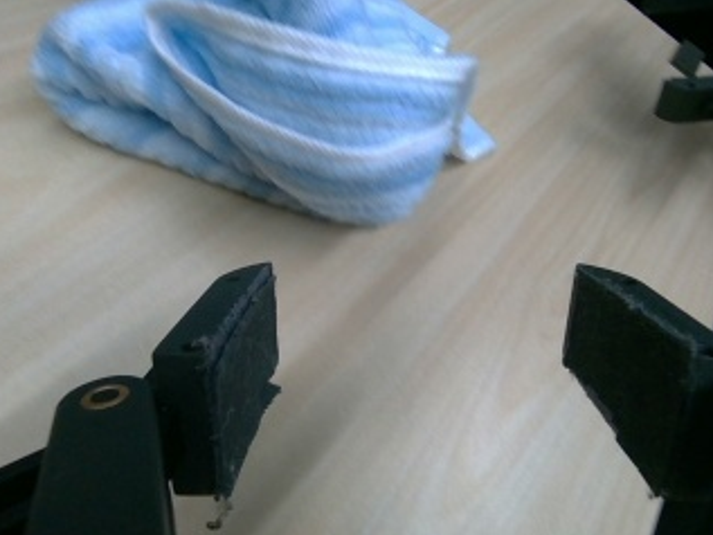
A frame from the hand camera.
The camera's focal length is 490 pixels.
Q: Please estimate how far the blue striped towel at (273, 100) lies from pixel (239, 124).
A: roughly 0.013 meters
Q: Work out whether the blue striped towel at (273, 100) or pixel (579, 223) is the more distant one.
A: pixel (579, 223)
Q: Let me know the depth of pixel (365, 133).
A: roughly 0.138 meters
Q: Tell me if pixel (513, 82) is beyond 0.2 meters from the camera.
A: yes
Q: Need depth of pixel (300, 167) from the camera.
A: roughly 0.141 meters
Q: i need the depth for pixel (239, 124)
A: roughly 0.142 meters
